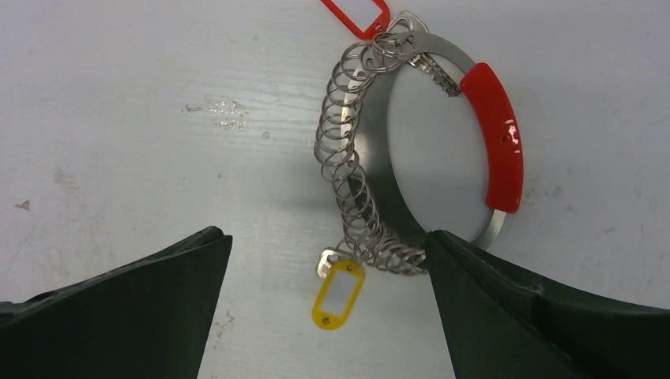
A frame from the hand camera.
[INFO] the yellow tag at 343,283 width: 22 millimeters.
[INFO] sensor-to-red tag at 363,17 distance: 180 millimeters.
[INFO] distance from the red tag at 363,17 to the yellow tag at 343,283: 152 millimeters.
